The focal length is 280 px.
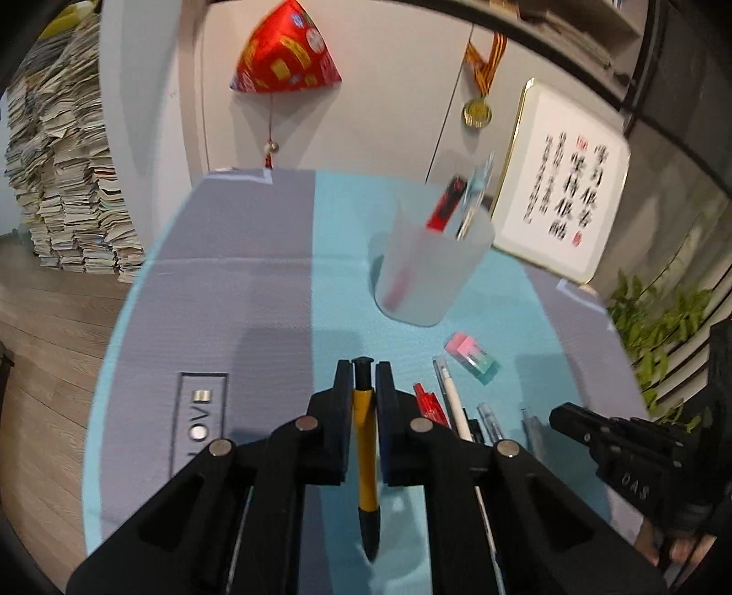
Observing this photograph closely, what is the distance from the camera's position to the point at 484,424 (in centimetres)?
18.6

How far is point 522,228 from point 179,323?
38.3cm

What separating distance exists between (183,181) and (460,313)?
2.012 feet

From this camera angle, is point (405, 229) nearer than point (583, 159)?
Yes

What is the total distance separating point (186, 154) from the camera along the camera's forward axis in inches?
17.34

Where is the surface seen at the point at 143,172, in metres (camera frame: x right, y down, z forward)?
(-0.514, -0.288, 0.439)

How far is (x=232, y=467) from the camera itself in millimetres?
60

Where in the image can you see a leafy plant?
(659, 329)

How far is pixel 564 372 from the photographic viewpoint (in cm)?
22.6

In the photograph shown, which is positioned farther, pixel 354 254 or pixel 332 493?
pixel 354 254

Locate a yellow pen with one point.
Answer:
[367,435]

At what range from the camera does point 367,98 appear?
453 millimetres

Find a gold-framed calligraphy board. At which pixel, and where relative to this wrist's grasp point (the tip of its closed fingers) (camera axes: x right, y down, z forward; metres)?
[557, 192], offset (0.243, -0.171, 0.149)

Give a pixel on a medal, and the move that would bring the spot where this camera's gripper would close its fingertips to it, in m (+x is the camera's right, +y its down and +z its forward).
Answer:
(476,112), offset (0.228, -0.424, 0.331)

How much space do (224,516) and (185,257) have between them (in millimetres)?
253

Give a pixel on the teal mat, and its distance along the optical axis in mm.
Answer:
[338,256], 269 mm

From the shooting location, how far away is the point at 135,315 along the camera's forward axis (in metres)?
0.183

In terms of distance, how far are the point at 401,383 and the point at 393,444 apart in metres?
0.125

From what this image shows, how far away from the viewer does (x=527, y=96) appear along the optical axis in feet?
0.777

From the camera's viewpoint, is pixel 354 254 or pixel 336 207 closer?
pixel 354 254

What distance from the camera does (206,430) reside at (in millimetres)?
148

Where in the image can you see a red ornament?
(287, 50)

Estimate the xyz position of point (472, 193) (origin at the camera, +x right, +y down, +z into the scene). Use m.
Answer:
(0.079, -0.079, 0.191)
